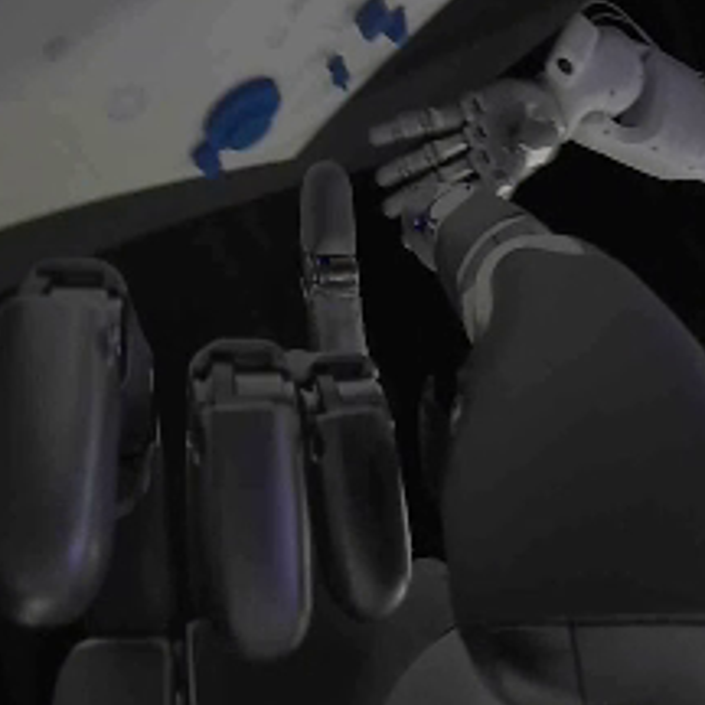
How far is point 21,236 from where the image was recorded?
25.4 centimetres

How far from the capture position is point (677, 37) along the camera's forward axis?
0.910 m

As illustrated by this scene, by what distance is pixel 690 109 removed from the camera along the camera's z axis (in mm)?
411

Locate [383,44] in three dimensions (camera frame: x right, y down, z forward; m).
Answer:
(0.023, -0.215, 0.345)

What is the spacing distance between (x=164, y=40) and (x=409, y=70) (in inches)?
12.81

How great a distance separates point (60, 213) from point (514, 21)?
530mm

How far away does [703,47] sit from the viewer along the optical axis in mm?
891

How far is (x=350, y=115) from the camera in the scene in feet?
1.534

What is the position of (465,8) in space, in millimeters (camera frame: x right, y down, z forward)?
(106, -273, 371)

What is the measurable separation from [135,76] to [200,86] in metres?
0.058

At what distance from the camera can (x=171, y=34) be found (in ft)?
0.600

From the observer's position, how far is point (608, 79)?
15.91 inches

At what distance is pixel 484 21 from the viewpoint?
0.423m

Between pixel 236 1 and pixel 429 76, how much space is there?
0.369 meters

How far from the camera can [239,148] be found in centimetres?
31.8

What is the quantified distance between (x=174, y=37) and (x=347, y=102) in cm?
27.0

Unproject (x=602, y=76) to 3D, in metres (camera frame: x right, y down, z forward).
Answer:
(0.278, -0.249, 0.403)

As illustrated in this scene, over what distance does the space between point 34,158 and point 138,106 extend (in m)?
0.064
